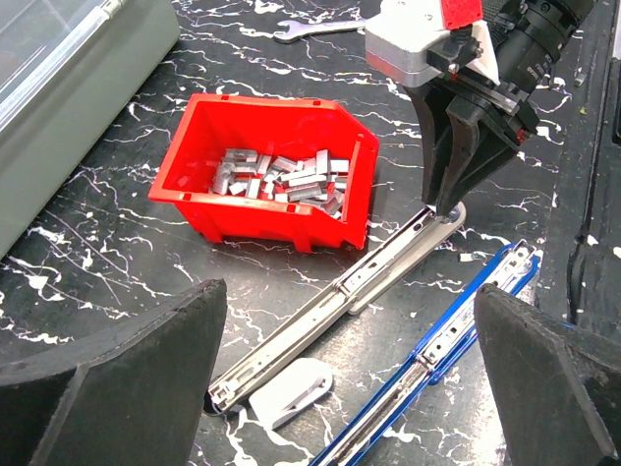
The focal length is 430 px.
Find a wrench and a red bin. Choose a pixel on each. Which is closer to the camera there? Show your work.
Wrench: at (300, 29), depth ≈ 55.0 cm
Red bin: at (288, 128), depth ≈ 41.8 cm
Depths: 41.8 < 55.0
Closer: red bin
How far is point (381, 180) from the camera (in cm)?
44.0
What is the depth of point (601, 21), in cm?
53.8
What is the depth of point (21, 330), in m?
0.386
